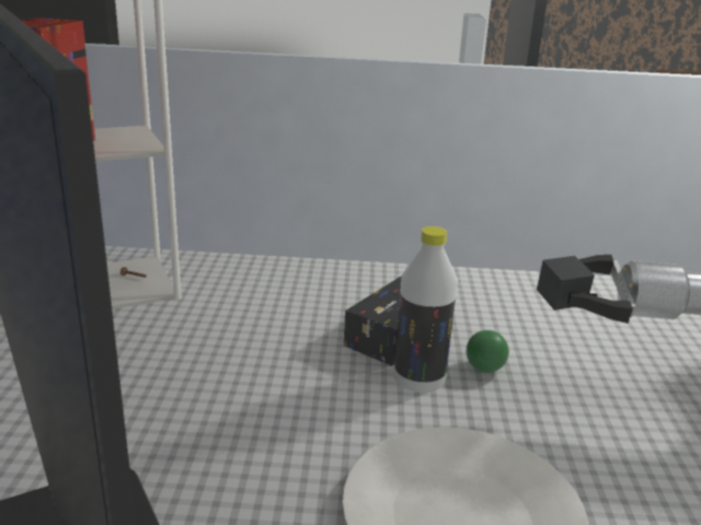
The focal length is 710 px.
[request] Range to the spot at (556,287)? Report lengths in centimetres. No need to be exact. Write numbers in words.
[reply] eighty-one centimetres
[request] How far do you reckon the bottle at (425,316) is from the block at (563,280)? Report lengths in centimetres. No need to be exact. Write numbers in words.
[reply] seventeen centimetres
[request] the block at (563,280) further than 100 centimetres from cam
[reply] no
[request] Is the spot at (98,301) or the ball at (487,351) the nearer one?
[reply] the spot at (98,301)
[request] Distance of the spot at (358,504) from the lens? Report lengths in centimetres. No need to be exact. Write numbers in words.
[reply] sixty-nine centimetres
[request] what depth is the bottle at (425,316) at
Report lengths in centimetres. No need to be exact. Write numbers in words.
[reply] eighty-five centimetres
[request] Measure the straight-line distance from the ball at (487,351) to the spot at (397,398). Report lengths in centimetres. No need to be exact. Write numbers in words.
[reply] thirteen centimetres
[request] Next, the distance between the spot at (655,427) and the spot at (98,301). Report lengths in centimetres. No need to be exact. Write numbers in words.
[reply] eighty centimetres
